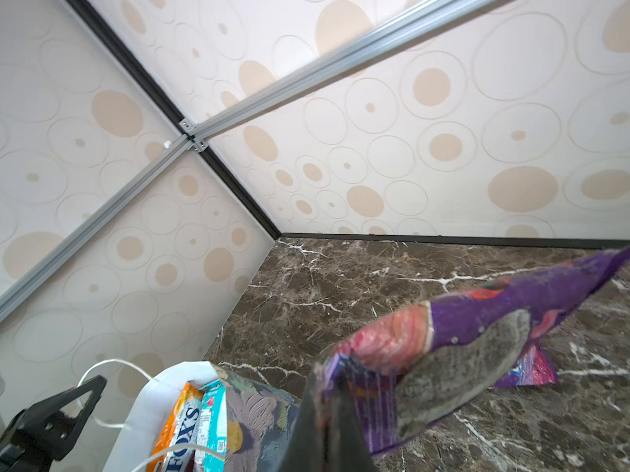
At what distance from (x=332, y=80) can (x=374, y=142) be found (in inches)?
5.55

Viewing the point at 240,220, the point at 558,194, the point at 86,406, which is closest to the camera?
the point at 86,406

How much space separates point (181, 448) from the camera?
1.263 ft

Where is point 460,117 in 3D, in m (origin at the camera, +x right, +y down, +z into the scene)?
(0.246, -0.186, 0.431)

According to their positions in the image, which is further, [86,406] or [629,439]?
[86,406]

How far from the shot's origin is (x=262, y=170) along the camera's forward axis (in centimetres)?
80.3

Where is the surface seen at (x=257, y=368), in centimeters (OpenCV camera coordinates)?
(-13.8, 30.5, 66.1)

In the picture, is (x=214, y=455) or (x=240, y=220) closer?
(x=214, y=455)

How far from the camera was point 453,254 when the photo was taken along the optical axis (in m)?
0.572

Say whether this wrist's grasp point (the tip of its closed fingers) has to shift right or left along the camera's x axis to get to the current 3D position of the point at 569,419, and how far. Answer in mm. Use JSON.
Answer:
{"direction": "right", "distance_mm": 331}

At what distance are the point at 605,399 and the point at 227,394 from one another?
480mm

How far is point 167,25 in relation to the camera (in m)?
0.572

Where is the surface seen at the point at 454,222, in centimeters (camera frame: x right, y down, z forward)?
(32.8, -3.0, 60.1)

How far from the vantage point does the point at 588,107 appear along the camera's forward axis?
34.1 centimetres

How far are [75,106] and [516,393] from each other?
1.012 meters

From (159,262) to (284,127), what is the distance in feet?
1.629

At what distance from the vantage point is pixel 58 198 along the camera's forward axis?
612 millimetres

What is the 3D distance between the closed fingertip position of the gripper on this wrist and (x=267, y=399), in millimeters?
324

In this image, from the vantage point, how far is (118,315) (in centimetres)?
69.6

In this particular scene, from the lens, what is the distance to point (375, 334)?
0.097m

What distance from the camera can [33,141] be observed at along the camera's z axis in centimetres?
58.4

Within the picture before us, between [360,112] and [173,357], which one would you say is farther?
[173,357]

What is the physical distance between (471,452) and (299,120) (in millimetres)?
633

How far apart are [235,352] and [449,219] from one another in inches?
25.20

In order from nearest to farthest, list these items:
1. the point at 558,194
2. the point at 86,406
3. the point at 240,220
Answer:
the point at 86,406 < the point at 558,194 < the point at 240,220

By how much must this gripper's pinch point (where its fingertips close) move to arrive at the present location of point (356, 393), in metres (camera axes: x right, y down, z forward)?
(0.011, 0.000, -0.006)

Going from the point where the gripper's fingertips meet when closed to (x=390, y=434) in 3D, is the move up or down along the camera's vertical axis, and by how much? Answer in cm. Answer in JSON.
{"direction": "down", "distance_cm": 1.7}
